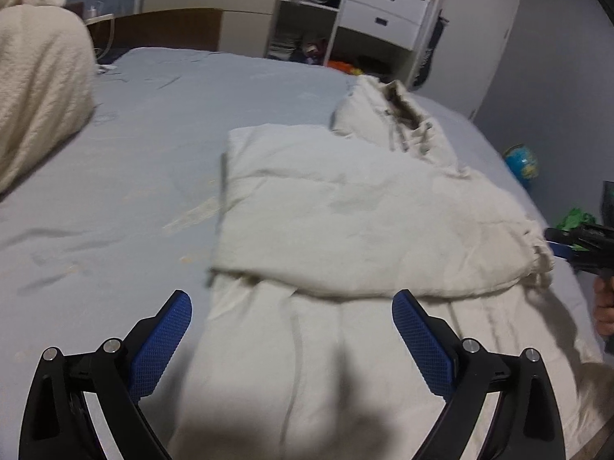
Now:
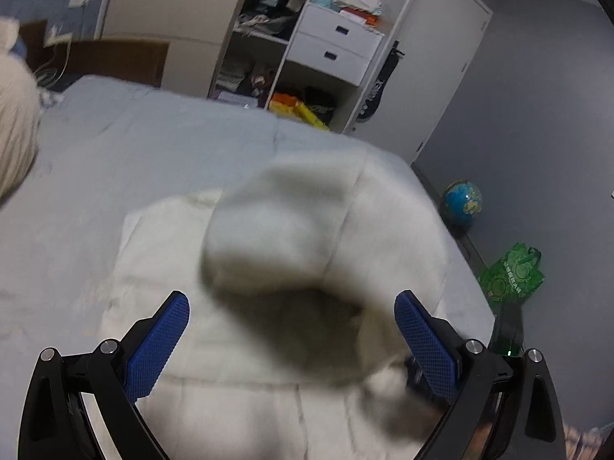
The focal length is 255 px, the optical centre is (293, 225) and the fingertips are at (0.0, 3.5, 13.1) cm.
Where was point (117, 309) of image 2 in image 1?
[247, 205]
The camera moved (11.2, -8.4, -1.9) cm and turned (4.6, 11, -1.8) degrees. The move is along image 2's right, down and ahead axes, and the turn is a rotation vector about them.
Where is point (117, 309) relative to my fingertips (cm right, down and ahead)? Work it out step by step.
Same point in image 1: (247, 205)
Lens distortion: too large to triangulate
Depth by eye: about 22.2 cm
Right of the camera: about -19.7 cm
Down from the camera: about 9.4 cm
Offset = (right, down, depth) - fingertips = (-19.7, 9.4, 22.2) - (0.0, 3.5, 13.1) = (-19.7, 5.9, 9.1) cm
Between the fingers? no
